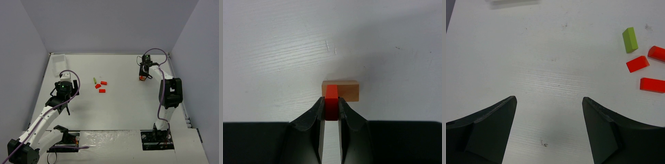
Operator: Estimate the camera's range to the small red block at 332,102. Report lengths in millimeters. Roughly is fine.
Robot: The small red block at 332,102 lies at roughly 132 millimetres from the camera.
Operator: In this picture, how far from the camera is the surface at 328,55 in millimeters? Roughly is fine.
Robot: From the viewpoint of this photo, the surface at 328,55 is 191 millimetres away.
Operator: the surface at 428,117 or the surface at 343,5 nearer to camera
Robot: Out of the surface at 428,117 and the surface at 343,5, closest to the camera is the surface at 343,5.
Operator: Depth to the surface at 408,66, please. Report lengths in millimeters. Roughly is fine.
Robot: Measured from the camera, the surface at 408,66 is 193 millimetres away.
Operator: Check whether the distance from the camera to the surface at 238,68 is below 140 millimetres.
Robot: no
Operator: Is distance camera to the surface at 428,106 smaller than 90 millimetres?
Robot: no
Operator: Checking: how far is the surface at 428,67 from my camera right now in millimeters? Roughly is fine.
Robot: The surface at 428,67 has a depth from the camera of 192 millimetres.
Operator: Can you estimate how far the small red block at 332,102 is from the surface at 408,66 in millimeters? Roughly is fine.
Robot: Measured in 3D, the distance from the surface at 408,66 to the small red block at 332,102 is 133 millimetres.
